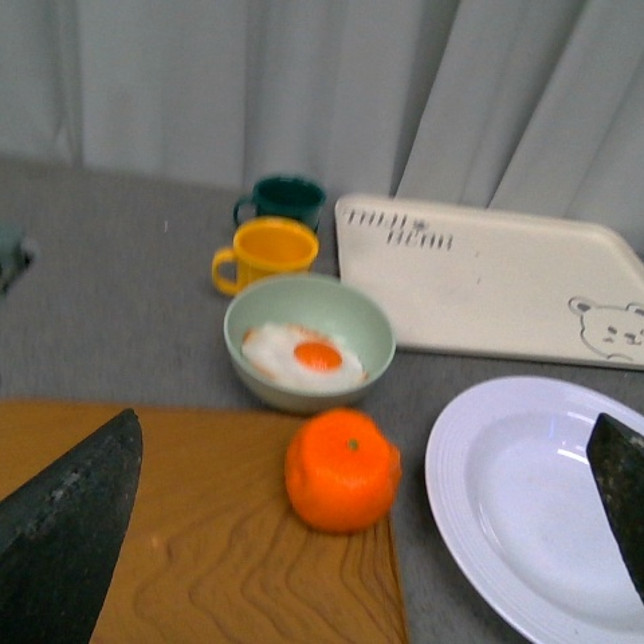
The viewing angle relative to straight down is 51°.
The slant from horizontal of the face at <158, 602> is 0°.
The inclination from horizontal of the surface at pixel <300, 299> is 63°.
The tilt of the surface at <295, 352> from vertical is 85°.
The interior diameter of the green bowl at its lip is 12.0 centimetres.
